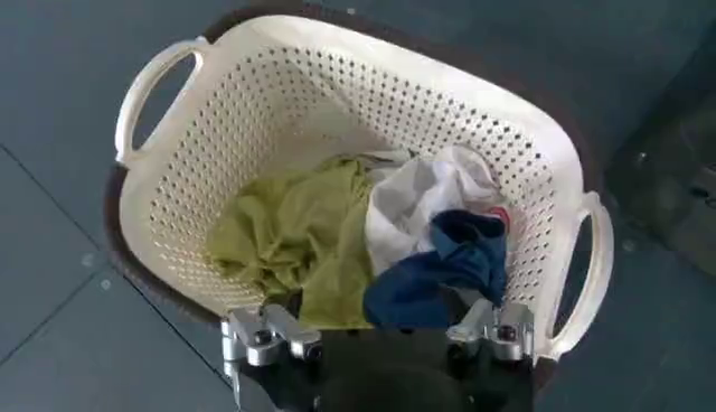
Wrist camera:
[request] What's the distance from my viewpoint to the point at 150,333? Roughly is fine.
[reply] 538 millimetres
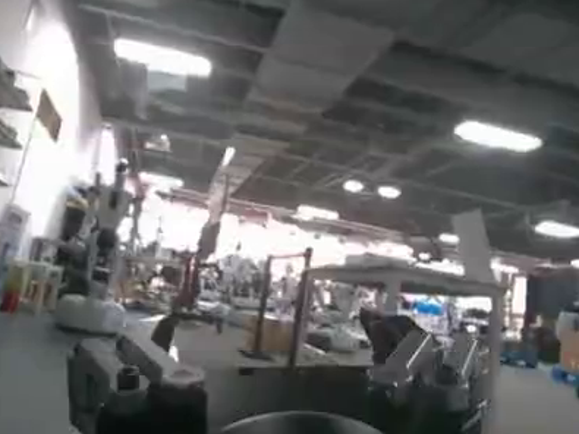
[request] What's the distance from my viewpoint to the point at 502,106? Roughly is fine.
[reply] 6439 millimetres
